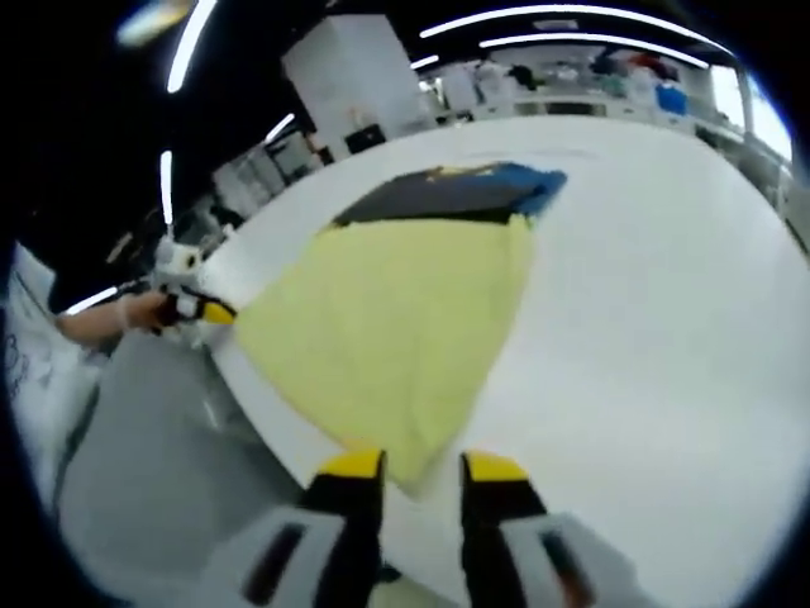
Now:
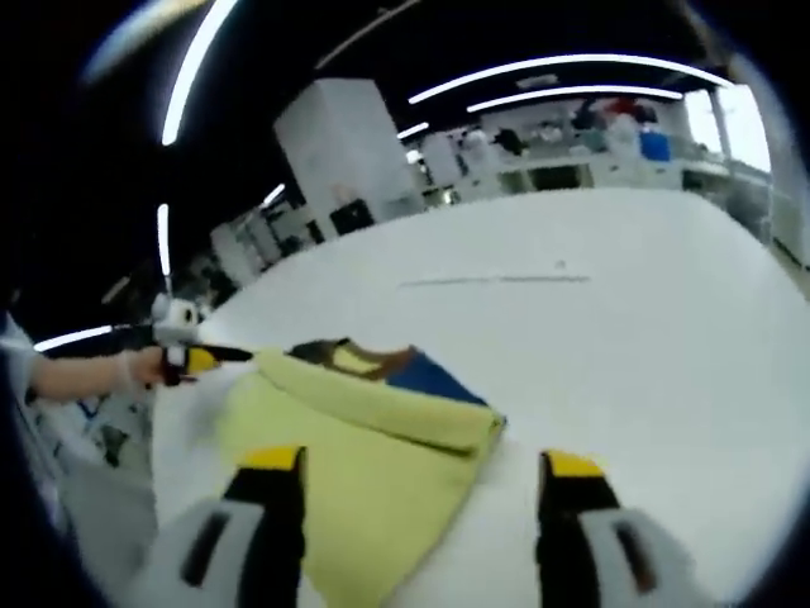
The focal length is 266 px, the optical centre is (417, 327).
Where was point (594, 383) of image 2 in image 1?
[604, 189]
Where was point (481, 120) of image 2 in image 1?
[494, 56]
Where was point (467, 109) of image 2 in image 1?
[480, 44]
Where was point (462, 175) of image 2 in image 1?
[479, 103]
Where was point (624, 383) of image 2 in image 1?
[622, 191]
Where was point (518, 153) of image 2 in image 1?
[534, 88]
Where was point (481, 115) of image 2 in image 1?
[494, 51]
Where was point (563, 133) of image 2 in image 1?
[580, 74]
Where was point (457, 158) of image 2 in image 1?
[474, 88]
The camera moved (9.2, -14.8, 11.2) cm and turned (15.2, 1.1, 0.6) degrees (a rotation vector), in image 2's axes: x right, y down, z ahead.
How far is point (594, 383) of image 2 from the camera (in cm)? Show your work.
Match in image 1: (604, 189)
Lens distortion: too large to triangulate
Depth ≈ 16.8 cm
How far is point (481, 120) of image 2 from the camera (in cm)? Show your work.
Match in image 1: (494, 56)
Lens distortion: too large to triangulate
Depth ≈ 462.6 cm
